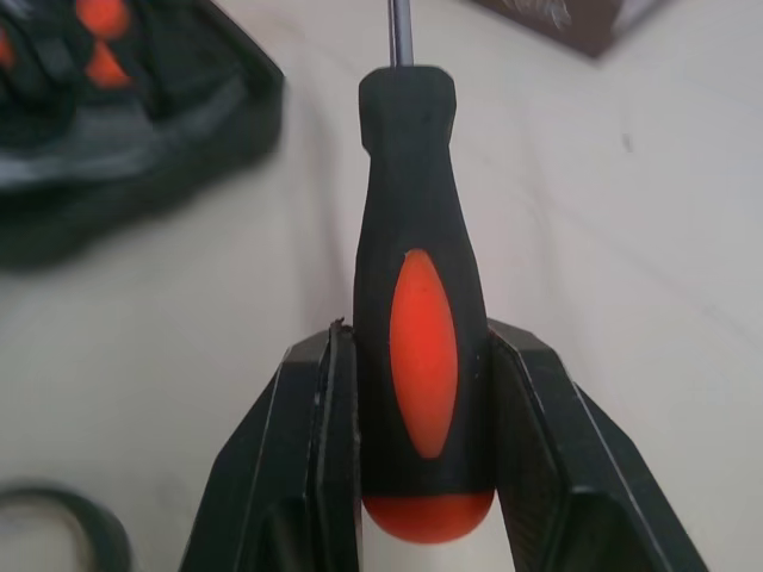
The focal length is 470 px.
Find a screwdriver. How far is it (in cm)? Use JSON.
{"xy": [427, 455], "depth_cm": 7.4}
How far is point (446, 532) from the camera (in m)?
0.07
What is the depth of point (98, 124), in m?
0.19
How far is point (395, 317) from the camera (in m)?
0.08
